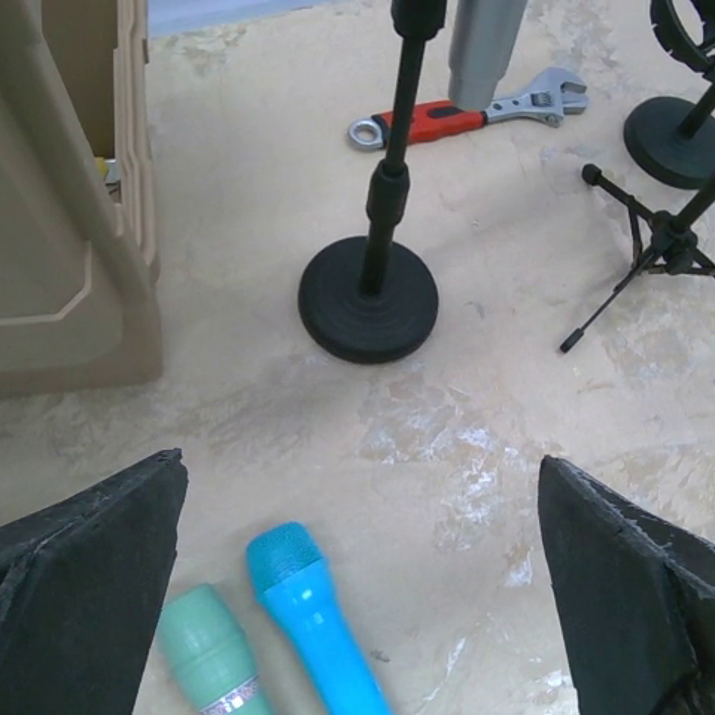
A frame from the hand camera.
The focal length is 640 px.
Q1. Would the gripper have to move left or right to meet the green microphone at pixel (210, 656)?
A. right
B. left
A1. B. left

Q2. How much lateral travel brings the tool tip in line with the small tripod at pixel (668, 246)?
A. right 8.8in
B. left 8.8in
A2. A. right 8.8in

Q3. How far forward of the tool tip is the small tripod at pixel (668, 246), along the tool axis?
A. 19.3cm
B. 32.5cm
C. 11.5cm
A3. B. 32.5cm

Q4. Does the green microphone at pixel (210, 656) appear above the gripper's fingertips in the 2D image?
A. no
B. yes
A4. A. no

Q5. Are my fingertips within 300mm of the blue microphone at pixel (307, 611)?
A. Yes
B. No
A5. A. Yes

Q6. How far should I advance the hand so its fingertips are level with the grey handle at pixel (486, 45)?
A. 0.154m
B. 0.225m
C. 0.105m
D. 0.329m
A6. B. 0.225m

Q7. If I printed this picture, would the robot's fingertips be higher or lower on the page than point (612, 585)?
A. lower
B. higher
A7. B. higher

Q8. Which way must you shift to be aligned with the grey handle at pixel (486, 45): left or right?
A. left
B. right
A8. B. right

